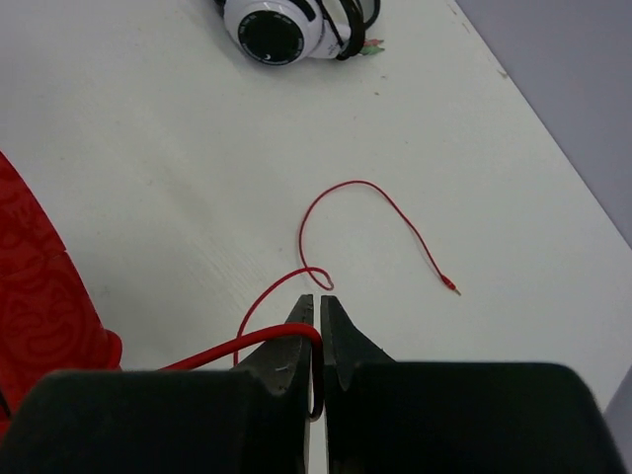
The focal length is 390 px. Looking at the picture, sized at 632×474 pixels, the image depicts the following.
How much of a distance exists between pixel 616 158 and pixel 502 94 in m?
0.18

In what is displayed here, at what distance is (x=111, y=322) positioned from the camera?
1.141ft

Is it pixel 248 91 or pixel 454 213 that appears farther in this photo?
pixel 454 213

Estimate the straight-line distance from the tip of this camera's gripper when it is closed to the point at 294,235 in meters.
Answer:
0.27

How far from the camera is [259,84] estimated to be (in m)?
0.43

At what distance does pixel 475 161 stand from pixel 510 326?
0.22 m

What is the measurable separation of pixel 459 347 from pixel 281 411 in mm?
463

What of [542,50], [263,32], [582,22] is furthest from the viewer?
[542,50]

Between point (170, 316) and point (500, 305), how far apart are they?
39.0cm

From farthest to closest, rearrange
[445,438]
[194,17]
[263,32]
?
1. [194,17]
2. [263,32]
3. [445,438]

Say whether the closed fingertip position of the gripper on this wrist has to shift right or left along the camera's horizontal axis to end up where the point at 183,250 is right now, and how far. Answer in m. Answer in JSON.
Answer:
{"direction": "left", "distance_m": 0.132}

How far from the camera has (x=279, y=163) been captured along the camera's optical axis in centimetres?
42.2

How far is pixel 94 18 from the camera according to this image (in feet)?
1.25

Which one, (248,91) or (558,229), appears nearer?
(248,91)

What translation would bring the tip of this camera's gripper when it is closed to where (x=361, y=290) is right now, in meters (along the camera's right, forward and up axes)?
(0.047, 0.283, -0.033)

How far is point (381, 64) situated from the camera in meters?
0.48

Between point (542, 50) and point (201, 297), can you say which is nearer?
point (201, 297)

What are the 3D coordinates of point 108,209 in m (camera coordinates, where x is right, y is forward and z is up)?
(-0.199, 0.360, 0.028)

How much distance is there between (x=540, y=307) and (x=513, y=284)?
0.177 ft

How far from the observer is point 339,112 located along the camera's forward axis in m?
0.46

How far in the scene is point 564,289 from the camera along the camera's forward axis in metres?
0.53

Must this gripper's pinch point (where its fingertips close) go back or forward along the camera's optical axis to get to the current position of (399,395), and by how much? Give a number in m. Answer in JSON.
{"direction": "back", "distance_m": 0.116}

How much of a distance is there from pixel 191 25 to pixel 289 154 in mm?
172

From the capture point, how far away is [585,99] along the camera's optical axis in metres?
0.51

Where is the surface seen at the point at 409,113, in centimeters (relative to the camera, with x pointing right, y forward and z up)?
(11.1, 48.8, 16.0)

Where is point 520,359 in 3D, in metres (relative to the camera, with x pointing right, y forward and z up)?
(0.254, 0.489, -0.152)

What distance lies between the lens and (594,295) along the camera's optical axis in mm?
547
